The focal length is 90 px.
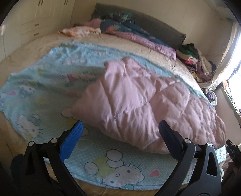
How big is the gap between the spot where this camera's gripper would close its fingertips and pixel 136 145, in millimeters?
51

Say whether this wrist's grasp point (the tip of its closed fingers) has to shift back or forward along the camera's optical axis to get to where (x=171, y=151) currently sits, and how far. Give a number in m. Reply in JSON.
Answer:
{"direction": "back", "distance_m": 0.063}

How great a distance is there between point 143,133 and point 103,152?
100 millimetres

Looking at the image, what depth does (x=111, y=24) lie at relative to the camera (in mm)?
1013

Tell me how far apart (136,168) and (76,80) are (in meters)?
0.295

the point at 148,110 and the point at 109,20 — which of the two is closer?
the point at 148,110

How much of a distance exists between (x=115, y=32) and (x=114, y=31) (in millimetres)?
16

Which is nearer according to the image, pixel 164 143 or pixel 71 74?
pixel 164 143

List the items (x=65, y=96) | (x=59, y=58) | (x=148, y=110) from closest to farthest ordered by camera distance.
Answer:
(x=148, y=110), (x=65, y=96), (x=59, y=58)

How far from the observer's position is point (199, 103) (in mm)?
242

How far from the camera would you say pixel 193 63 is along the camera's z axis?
4.179 feet

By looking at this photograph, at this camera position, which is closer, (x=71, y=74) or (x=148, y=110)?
(x=148, y=110)

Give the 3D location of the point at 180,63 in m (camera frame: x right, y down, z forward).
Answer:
(0.960, -0.525, 1.192)

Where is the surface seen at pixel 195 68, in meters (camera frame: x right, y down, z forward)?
(1.475, -0.545, 1.299)

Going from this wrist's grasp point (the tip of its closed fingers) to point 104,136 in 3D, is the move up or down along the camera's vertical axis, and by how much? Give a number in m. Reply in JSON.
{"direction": "down", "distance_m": 0.053}

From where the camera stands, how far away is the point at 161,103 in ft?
0.573

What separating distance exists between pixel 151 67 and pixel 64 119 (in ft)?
1.804

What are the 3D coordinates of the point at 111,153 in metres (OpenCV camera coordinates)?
(-0.019, 0.120, 0.166)

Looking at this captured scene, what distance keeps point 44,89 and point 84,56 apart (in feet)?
0.898

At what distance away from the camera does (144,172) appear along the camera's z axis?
0.502ft

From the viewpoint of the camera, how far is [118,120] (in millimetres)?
122

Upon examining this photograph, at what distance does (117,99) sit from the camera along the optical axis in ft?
0.425

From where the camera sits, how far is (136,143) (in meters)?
0.129

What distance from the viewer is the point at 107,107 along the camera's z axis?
4.80 inches

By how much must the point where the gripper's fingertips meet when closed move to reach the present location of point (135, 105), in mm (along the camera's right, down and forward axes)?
(23, -20, 10)

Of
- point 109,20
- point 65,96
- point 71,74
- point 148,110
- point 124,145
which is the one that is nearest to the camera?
point 148,110

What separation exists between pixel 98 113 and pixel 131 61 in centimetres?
25.0
